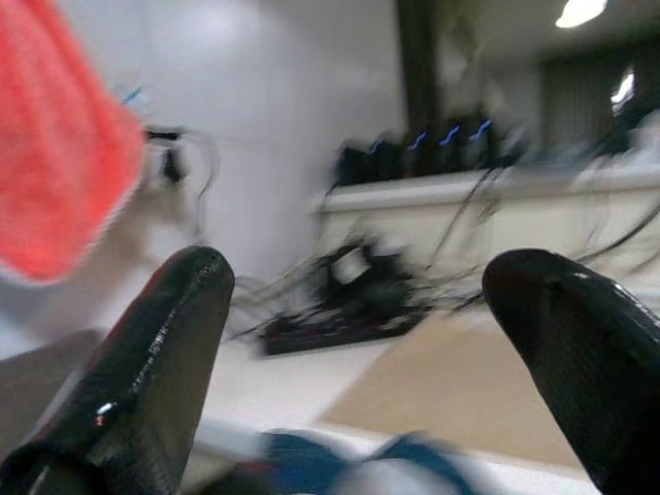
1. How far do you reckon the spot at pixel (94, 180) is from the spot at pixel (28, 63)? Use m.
Measured point to point, the spot at pixel (94, 180) and the spot at pixel (28, 63) are 0.129 meters apart.
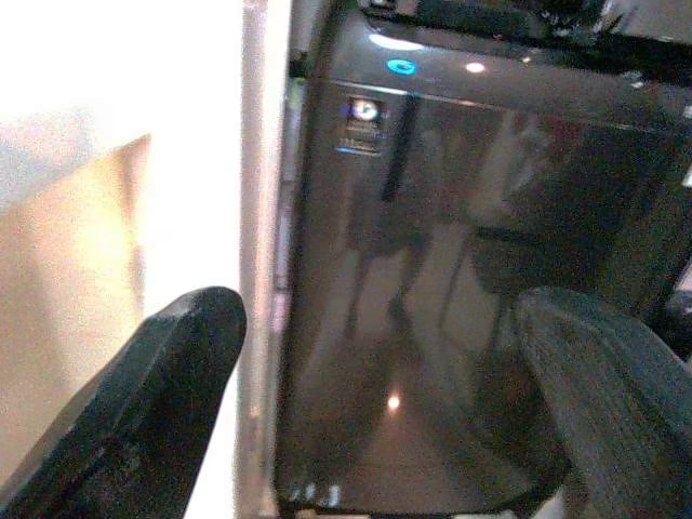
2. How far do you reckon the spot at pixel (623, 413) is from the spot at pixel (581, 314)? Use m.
Measured point to point, the spot at pixel (623, 413) and the spot at pixel (581, 314) are 0.019 meters apart.
